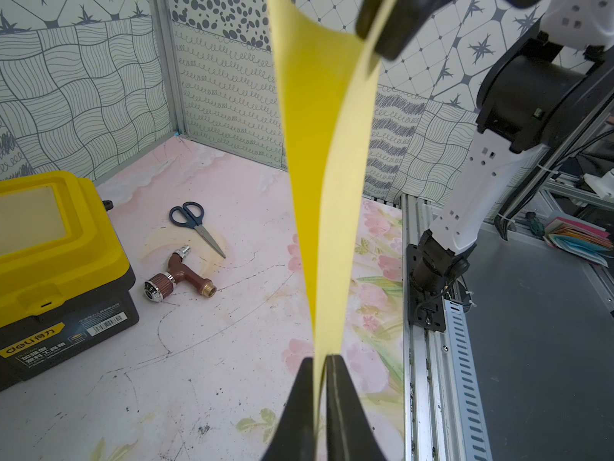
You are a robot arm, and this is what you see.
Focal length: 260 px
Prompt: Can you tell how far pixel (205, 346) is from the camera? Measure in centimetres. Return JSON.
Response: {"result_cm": 41.6}

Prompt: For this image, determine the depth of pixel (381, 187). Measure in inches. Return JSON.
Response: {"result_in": 31.6}

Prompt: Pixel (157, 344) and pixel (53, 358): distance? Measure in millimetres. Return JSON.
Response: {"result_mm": 113}

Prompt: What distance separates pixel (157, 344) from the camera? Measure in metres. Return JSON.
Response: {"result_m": 0.408}

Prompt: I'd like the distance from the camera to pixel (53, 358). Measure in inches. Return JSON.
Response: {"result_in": 14.1}

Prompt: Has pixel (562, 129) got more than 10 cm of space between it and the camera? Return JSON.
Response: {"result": true}

